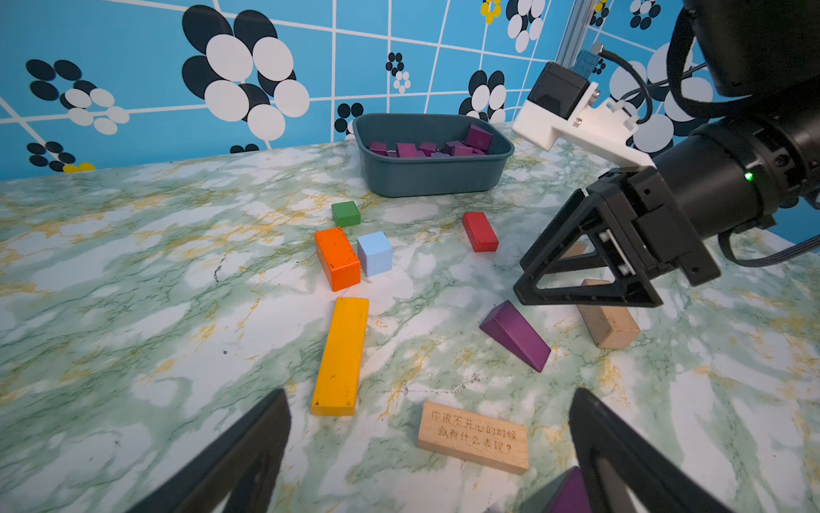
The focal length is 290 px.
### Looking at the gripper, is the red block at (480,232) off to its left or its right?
Right.

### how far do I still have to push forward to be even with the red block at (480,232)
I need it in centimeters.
Approximately 27.3 centimeters.

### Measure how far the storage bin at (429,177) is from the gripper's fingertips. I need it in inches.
Approximately 13.6 inches.

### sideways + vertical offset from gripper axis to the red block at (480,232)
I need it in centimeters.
7.3 centimeters right and 7.0 centimeters down.

